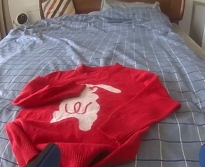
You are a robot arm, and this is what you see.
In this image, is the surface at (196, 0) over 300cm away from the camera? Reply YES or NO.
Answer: NO
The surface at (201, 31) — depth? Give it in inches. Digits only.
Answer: 59.1
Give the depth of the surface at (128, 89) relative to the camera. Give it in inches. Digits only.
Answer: 19.0
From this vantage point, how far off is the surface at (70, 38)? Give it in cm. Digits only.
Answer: 105.7
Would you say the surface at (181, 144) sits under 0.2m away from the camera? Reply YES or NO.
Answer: NO
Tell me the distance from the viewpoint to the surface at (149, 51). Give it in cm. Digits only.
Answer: 77.2
